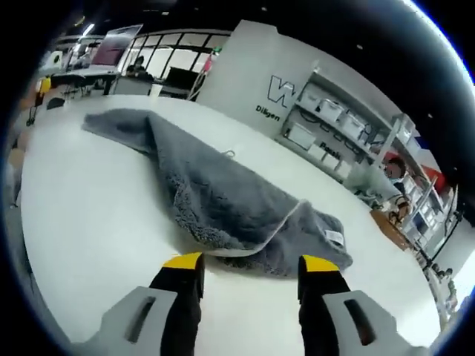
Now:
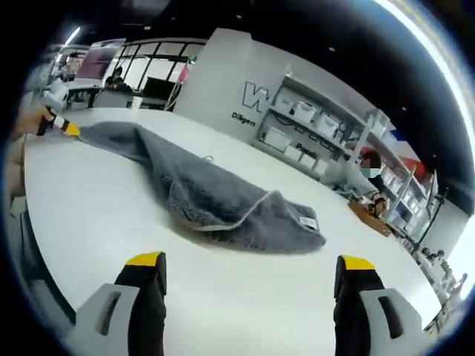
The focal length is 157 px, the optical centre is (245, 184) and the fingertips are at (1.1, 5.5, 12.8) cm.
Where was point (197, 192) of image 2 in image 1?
[211, 198]
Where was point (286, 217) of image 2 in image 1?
[314, 232]
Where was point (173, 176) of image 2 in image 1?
[181, 177]
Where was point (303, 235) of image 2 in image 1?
[330, 255]
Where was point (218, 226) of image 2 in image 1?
[235, 251]
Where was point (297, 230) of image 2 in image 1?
[323, 247]
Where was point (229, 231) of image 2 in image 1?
[249, 256]
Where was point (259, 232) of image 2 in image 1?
[283, 254]
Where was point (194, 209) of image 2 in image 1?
[204, 227]
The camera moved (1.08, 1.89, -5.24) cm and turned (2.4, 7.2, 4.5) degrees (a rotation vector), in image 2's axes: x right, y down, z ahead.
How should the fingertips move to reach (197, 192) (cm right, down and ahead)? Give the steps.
In image 1: (211, 198)
Lens distortion: small
With the camera's turn undone = (211, 198) rotated by (-2.4, -7.2, -4.5) degrees = (191, 209)
Shift in y = 209 − 192 = 17 px
Pixels from centre = 209 − 184 = 25 px
Depth = (focal length × move down − pixels from centre × move ahead) / shift = (157 × 1.89 − 25 × (-5.24)) / 17 = (296.73 − (-131)) / 17 = 427.73 / 17 = 25.2 cm
Right of the camera ≈ -8.0 cm
Down from the camera ≈ 1.3 cm
From the fingertips = (right, down, depth) − fingertips = (-8.0, 1.3, 25.2) − (1.1, 5.5, 12.8) = (-9.1, -4.2, 12.4) cm
Between the fingers? no
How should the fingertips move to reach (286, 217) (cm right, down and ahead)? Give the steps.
In image 1: (314, 232)
Lens distortion: too large to triangulate
Depth by eye ≈ 31.0 cm
Right of the camera ≈ 8.4 cm
Down from the camera ≈ 6.7 cm
From the fingertips = (right, down, depth) − fingertips = (8.4, 6.7, 31.0) − (1.1, 5.5, 12.8) = (7.3, 1.2, 18.2) cm
Between the fingers? no
